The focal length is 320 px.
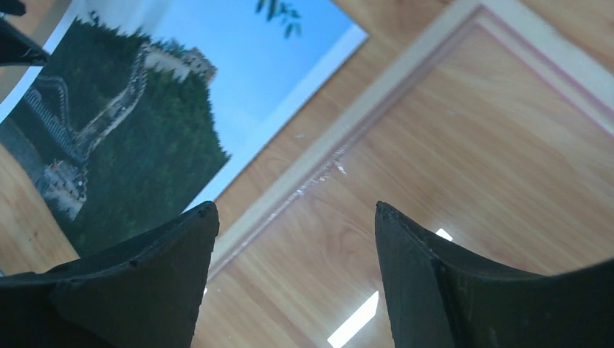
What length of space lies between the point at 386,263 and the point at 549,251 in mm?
177

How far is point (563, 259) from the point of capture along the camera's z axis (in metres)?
0.22

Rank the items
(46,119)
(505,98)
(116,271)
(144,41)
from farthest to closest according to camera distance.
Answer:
(46,119) > (144,41) > (505,98) > (116,271)

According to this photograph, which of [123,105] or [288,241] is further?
[123,105]

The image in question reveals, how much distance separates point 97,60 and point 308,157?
27.7cm

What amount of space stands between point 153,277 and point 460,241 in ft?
0.74

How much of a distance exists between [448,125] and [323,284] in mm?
169

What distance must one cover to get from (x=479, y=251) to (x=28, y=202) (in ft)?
1.69

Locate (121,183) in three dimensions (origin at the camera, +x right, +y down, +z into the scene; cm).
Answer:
(-20.7, 1.1, 34.9)

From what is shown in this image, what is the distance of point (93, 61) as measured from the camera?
1.176ft

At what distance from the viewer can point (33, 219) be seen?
1.315 feet

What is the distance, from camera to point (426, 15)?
246mm

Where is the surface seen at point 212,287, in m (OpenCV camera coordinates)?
(-0.096, 0.115, 0.319)

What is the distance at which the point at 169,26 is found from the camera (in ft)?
1.06

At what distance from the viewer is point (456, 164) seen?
0.24 m

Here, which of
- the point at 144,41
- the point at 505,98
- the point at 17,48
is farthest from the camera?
the point at 144,41

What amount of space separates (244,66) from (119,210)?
21.4 cm

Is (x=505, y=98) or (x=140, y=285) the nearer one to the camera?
(x=140, y=285)

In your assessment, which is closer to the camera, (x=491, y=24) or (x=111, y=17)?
(x=491, y=24)

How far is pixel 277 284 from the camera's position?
295 mm

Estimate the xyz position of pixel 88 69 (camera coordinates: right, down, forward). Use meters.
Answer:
(-0.254, -0.121, 0.361)

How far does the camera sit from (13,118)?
400mm

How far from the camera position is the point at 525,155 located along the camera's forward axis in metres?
0.23
